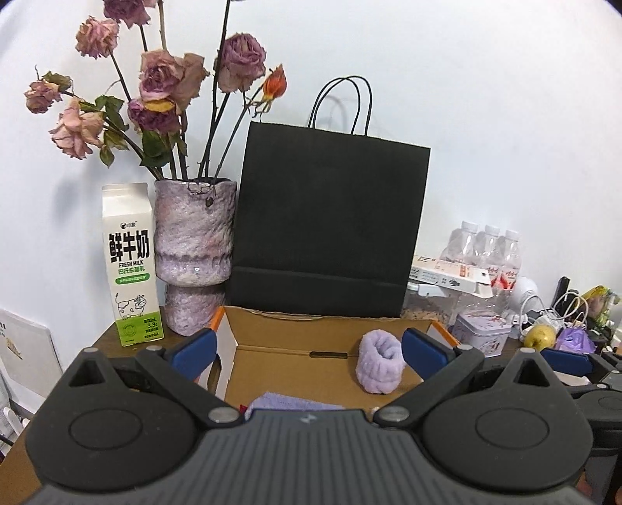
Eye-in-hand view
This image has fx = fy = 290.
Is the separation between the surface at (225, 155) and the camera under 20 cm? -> Nope
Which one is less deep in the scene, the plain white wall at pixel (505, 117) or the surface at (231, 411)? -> Looks like the surface at (231, 411).
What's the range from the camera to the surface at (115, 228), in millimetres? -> Its depth is about 315 mm.
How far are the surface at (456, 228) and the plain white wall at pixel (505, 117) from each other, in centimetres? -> Somewhere around 27.6 cm.
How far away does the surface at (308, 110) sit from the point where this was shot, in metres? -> The depth is 0.442 m.
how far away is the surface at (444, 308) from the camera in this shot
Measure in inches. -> Close to 17.5 in.
